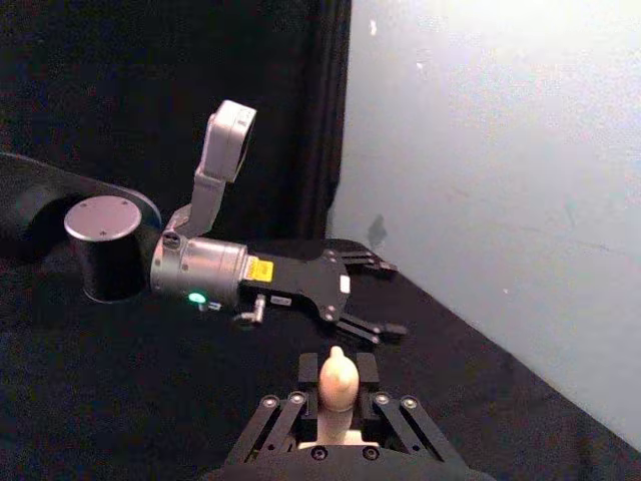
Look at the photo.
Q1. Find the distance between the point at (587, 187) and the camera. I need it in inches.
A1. 17.0 in

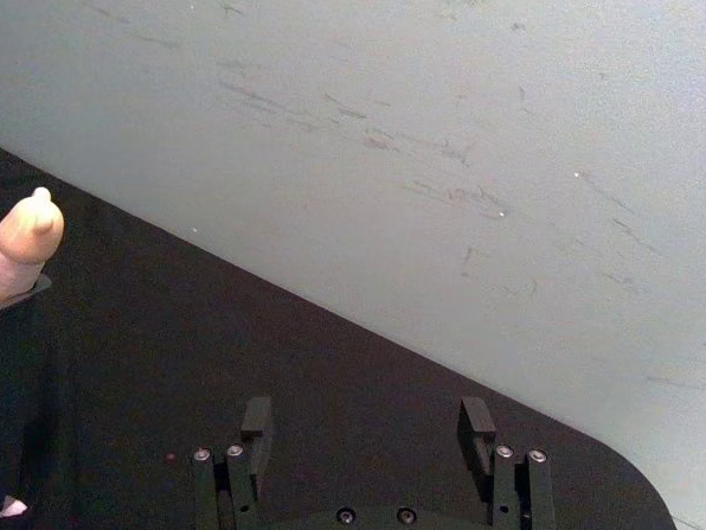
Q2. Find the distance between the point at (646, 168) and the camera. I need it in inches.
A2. 13.5 in

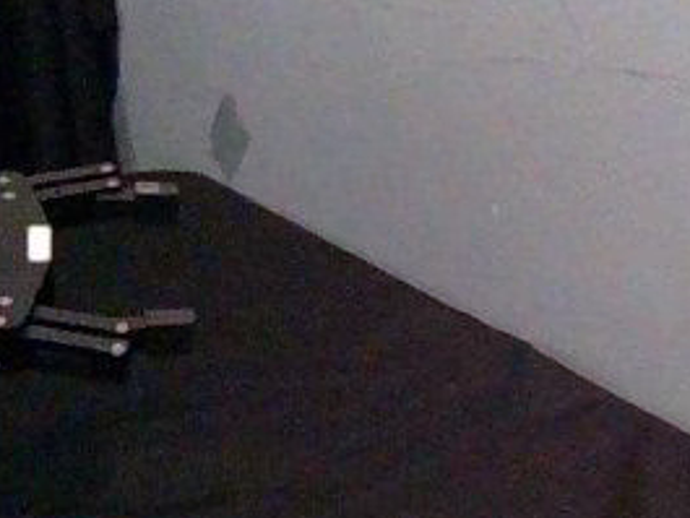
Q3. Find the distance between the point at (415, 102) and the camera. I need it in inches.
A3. 26.3 in

